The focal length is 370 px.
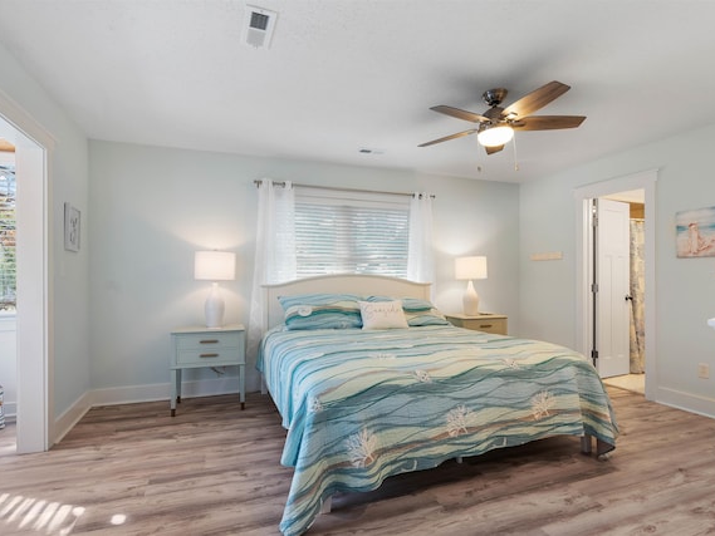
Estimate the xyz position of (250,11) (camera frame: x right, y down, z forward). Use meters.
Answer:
(-0.51, -1.22, 1.73)

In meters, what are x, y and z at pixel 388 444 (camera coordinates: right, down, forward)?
(0.15, 0.88, 1.84)

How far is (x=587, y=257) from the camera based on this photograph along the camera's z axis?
4.18 metres

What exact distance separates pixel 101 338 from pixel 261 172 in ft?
7.17

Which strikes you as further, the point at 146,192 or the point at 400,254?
the point at 400,254

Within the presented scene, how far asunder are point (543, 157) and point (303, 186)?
2.54 metres

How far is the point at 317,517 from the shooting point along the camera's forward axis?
5.73 feet

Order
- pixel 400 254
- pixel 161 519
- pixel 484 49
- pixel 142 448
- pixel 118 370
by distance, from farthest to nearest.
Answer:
pixel 400 254, pixel 118 370, pixel 142 448, pixel 484 49, pixel 161 519

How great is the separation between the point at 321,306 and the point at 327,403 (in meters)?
1.64

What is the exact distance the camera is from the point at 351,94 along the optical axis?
2.55 meters

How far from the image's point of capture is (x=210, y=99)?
2596 millimetres

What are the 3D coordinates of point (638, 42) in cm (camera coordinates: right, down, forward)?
(149, -120, 200)

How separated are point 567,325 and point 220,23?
4.40 metres

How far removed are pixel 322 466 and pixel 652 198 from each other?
12.4 ft

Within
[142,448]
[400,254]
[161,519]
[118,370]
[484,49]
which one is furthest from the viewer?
[400,254]

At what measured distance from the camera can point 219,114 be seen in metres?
2.84

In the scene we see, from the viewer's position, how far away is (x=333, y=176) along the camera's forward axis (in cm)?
408

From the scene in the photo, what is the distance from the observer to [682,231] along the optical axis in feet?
10.8

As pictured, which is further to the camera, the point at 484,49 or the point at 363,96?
the point at 363,96

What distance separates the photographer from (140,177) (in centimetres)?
343

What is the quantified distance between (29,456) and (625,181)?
5.39 metres

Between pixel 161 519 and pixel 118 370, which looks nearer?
pixel 161 519

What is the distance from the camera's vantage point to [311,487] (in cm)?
161
